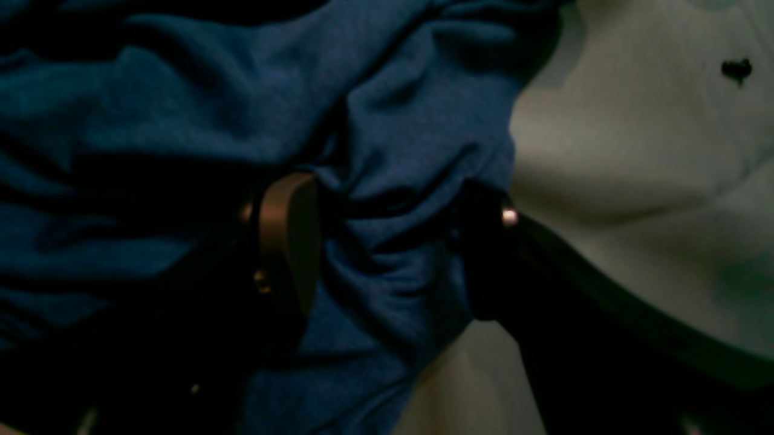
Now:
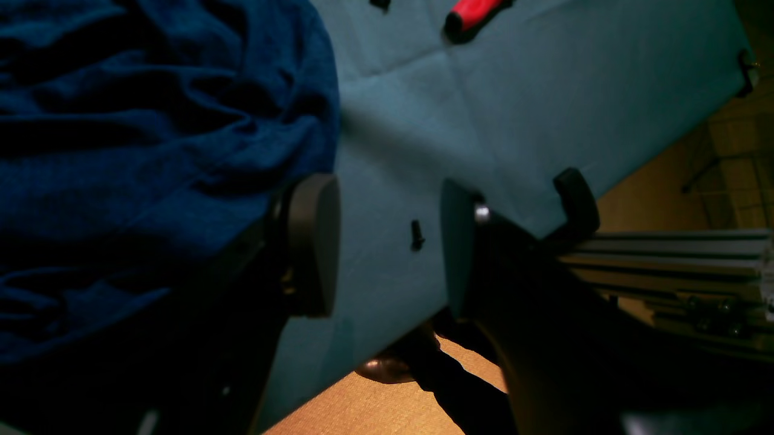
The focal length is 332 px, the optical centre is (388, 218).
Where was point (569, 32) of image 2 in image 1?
out of view
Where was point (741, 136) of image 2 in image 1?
out of view
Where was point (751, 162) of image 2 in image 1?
out of view
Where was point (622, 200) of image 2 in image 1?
out of view
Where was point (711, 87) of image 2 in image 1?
out of view
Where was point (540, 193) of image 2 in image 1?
out of view
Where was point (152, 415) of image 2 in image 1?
on the gripper
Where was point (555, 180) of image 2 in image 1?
out of view
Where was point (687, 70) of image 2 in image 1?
out of view
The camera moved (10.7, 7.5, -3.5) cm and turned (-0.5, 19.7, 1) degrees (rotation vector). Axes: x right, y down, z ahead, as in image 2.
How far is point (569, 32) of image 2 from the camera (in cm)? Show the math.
Match in image 1: out of view, so can't triangulate
Depth ≈ 29.9 cm
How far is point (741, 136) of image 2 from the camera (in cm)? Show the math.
Match in image 1: out of view, so can't triangulate
Depth ≈ 142.8 cm
